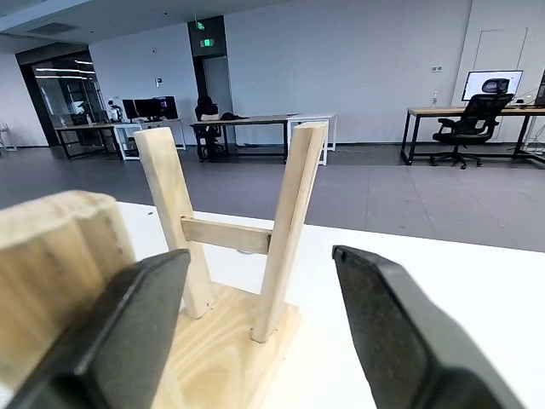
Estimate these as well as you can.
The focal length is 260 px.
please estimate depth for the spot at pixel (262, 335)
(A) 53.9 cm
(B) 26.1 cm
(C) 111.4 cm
B
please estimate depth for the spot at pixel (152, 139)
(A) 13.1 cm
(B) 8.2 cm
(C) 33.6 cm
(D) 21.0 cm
D
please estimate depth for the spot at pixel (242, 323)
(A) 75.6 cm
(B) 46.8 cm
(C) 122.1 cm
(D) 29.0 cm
D
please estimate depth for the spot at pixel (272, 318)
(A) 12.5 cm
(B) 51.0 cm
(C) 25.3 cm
C
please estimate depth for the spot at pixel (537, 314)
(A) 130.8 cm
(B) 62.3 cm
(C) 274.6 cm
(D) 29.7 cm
D
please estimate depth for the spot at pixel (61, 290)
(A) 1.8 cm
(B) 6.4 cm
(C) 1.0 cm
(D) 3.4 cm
B
